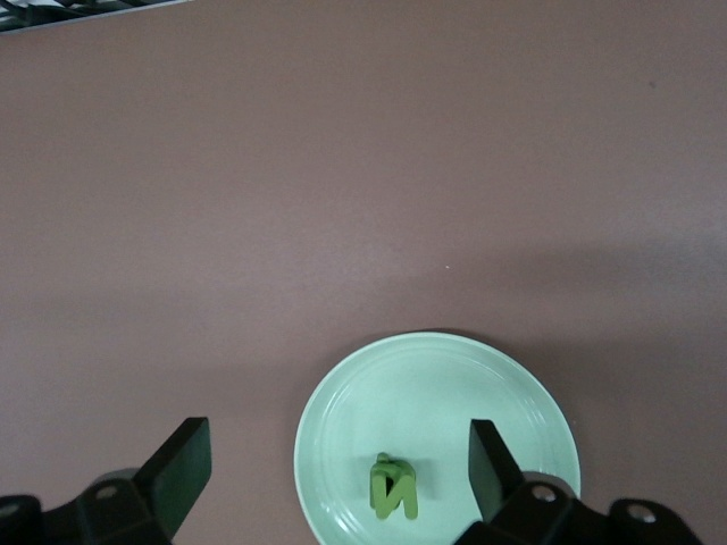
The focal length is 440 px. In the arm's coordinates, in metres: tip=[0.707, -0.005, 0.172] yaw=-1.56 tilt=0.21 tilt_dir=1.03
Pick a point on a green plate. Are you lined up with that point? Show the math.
Green plate: at (404, 396)
Spot straight below the gripper: (395, 364)
Gap right in the image ≈ 0.007 m
Gap up in the image ≈ -0.025 m
Image right, in the arm's axes = (cos(yaw), sin(yaw)) = (cos(-1.56), sin(-1.56)) = (0.011, -1.000)
Image up, in the arm's axes = (-sin(yaw), cos(yaw)) = (1.000, 0.011)
Move = gap right × image right + gap up × image up = 0.007 × (0.011, -1.000) + (-0.025) × (1.000, 0.011) = (-0.025, -0.007) m
New position = tip + move = (0.707, -0.005) + (-0.025, -0.007) = (0.682, -0.012) m
Length of the move = √((-0.025)² + (-0.007)²) = 0.026 m
Lined up (within 0.02 m)? 0.026 ≥ 0.02, so no
